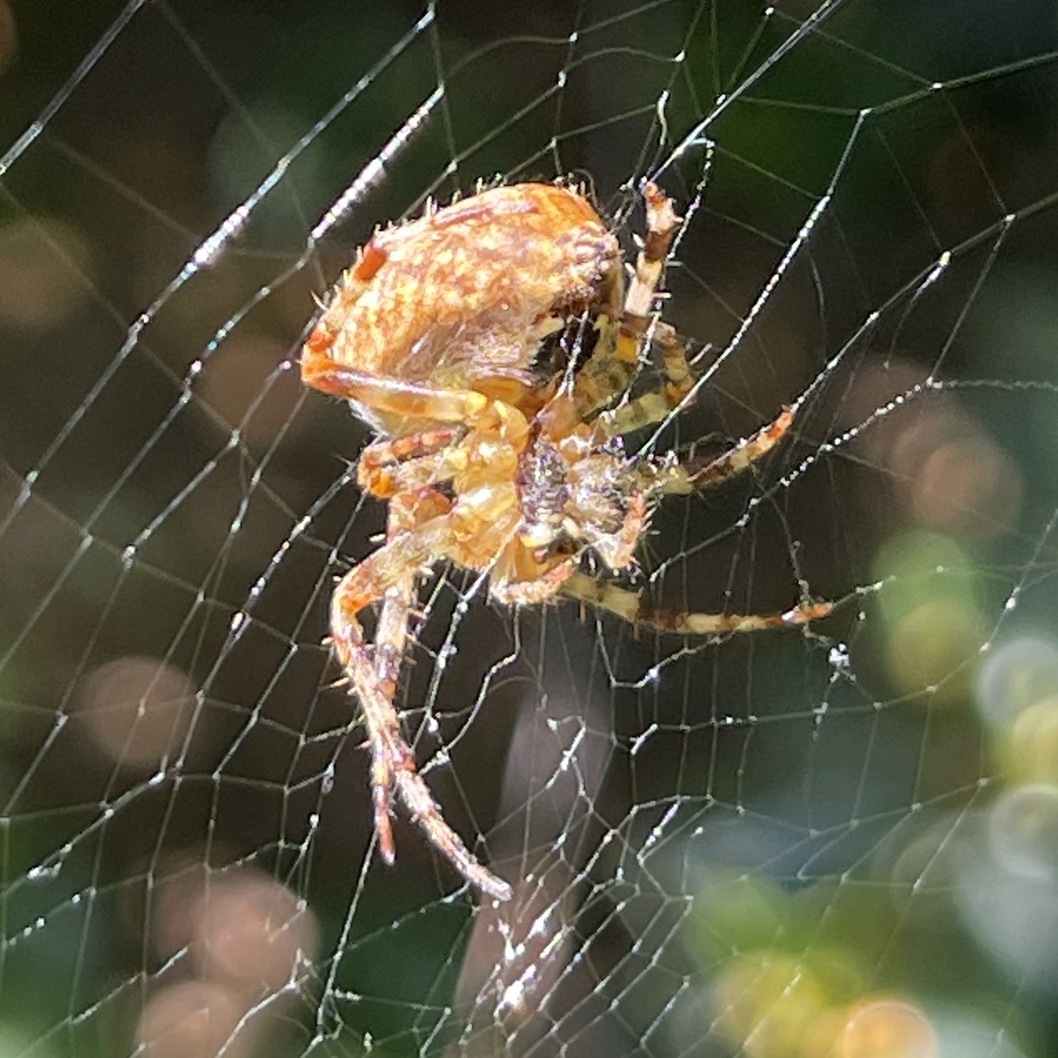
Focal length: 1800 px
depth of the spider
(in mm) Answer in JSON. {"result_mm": 67}
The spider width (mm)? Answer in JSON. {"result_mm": 17}
